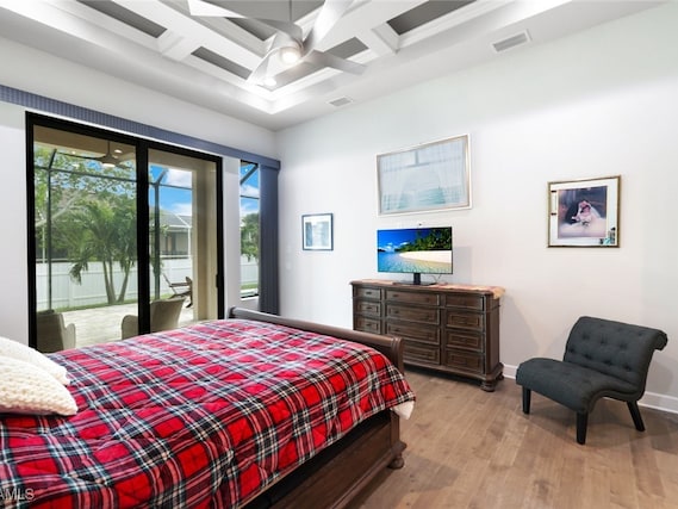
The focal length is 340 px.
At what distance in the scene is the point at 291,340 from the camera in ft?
7.20

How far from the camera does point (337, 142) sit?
467 centimetres

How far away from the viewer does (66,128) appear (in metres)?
3.25

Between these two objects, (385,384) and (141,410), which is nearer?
(141,410)

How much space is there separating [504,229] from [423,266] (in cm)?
86

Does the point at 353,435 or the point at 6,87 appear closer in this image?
the point at 353,435

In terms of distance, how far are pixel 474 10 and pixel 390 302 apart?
2.74 m

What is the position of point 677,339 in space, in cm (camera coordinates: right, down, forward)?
(260, 65, 268)

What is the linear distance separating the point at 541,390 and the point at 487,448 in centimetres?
61

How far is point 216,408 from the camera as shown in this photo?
50.2 inches

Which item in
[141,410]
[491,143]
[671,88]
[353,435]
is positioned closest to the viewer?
[141,410]

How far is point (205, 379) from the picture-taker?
156cm

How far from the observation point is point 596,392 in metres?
2.24

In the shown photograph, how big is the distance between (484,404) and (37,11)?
187 inches

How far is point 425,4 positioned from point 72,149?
3.58 meters

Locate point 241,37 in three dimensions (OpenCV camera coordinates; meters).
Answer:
(-0.95, -2.09, 3.28)

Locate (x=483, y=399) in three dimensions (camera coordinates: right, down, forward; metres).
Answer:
(1.23, 1.24, 2.96)

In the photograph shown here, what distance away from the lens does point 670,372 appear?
8.90 feet

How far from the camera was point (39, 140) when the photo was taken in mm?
3139

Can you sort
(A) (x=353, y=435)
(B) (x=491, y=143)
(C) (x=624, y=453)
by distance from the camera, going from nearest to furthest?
(A) (x=353, y=435) < (C) (x=624, y=453) < (B) (x=491, y=143)

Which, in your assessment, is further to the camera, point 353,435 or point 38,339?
point 38,339

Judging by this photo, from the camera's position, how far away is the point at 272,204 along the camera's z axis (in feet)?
17.1

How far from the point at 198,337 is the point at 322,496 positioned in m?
1.29
